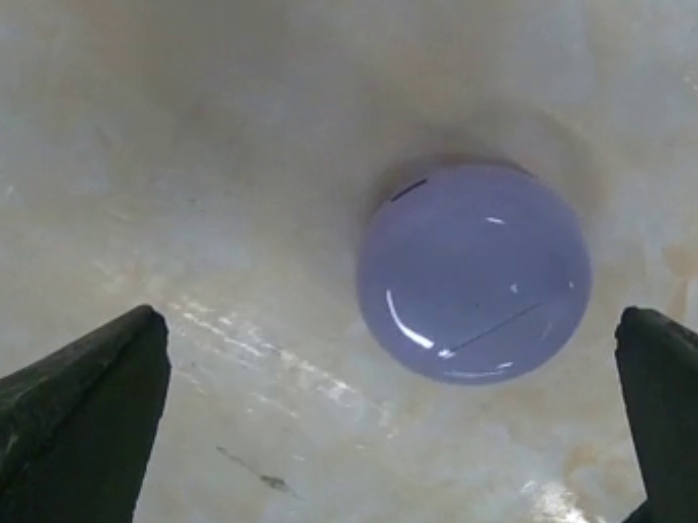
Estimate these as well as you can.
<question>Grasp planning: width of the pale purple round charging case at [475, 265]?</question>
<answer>4.8 cm</answer>
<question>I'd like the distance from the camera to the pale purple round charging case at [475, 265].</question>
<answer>16.1 cm</answer>
